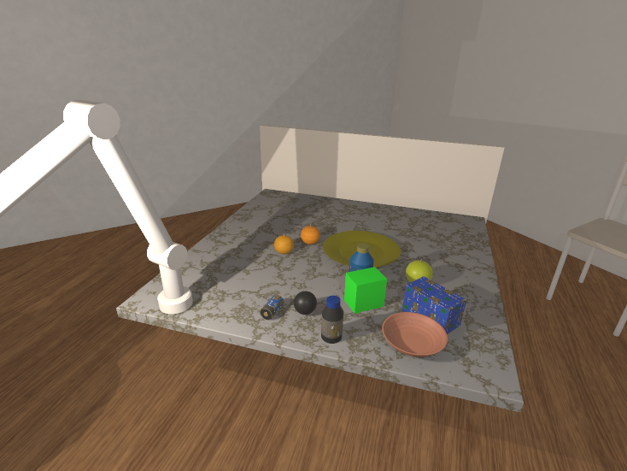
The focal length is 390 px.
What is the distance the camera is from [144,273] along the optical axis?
2563 millimetres

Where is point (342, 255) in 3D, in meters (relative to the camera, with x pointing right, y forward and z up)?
(0.091, 1.200, -0.061)

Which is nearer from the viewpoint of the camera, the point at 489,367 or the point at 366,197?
the point at 489,367

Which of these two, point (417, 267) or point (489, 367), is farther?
point (417, 267)

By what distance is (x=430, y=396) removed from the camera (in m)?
1.713

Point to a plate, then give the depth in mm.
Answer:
(348, 241), 1281 mm

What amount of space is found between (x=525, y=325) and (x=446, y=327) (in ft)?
5.213

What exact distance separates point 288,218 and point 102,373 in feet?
3.845

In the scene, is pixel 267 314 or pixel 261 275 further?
pixel 261 275

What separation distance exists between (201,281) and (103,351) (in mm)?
1208

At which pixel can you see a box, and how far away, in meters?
[434,303], 0.875 meters

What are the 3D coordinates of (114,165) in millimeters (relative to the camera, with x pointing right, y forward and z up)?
(-361, 717, 127)

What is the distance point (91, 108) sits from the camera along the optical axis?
642 mm

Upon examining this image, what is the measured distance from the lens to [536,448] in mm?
1497

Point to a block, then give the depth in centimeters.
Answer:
(365, 290), 93.1 centimeters

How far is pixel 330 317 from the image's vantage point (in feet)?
2.708

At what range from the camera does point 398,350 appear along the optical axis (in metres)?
0.804

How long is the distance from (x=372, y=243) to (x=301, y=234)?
234 mm

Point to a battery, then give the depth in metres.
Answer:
[272,307], 0.920 metres

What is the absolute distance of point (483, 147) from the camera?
4.551 feet

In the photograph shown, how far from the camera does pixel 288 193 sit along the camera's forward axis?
167.6 cm
